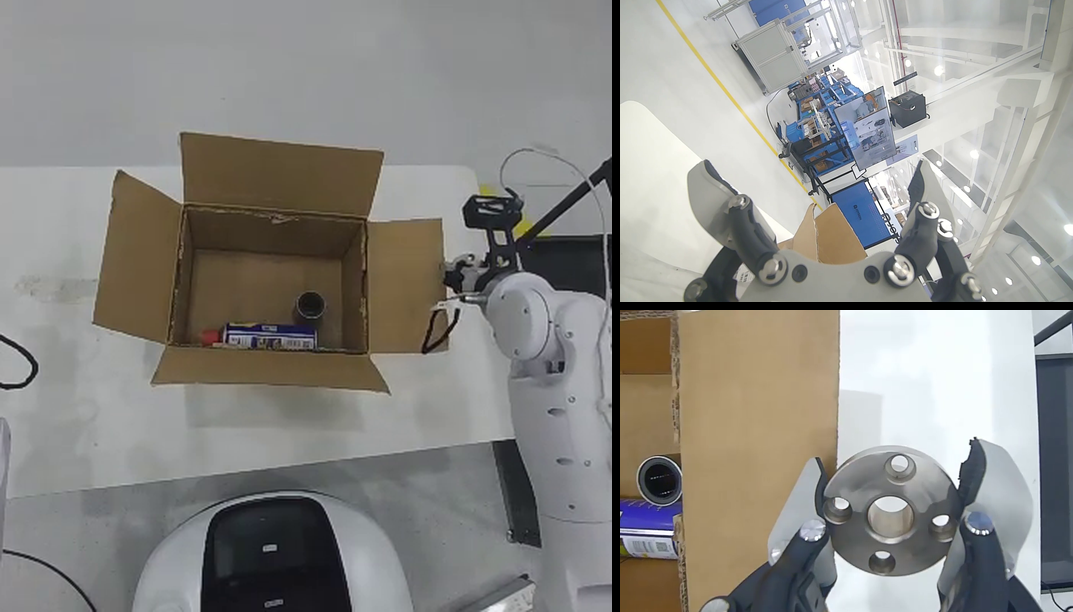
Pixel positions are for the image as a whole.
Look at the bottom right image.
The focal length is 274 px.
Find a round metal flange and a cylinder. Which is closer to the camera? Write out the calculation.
Round metal flange: pixel (891, 542), depth ≈ 11.7 cm
Cylinder: pixel (659, 480), depth ≈ 27.6 cm
Depths: 11.7 < 27.6
Closer to the camera: round metal flange
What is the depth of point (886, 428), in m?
0.340
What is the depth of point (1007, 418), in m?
0.335
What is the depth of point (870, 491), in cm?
11.3
